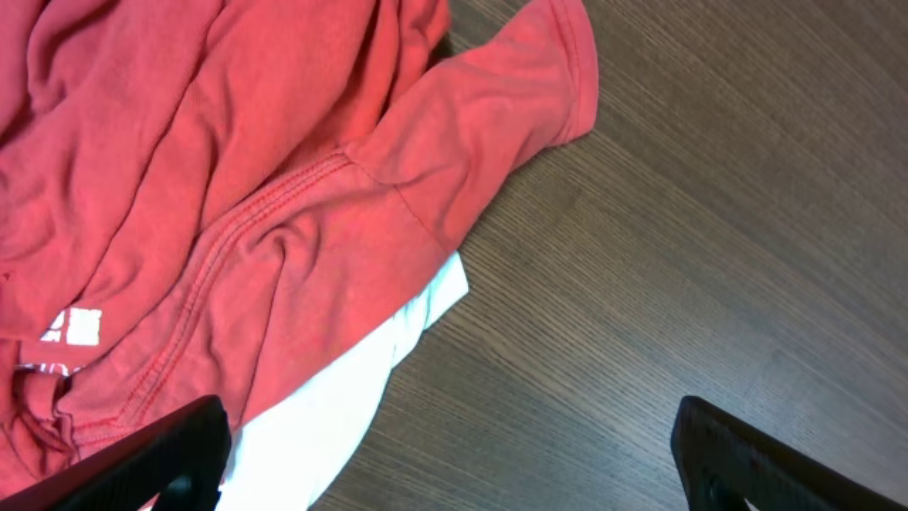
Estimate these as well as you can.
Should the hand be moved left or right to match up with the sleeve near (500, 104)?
right
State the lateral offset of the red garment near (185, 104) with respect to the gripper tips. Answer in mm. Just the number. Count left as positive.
+100
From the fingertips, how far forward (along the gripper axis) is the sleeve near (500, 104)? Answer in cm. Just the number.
14.4
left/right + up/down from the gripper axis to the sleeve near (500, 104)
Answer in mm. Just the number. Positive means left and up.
(-21, +43)
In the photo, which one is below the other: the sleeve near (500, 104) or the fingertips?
the fingertips
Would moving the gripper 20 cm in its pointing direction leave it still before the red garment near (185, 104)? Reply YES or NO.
NO
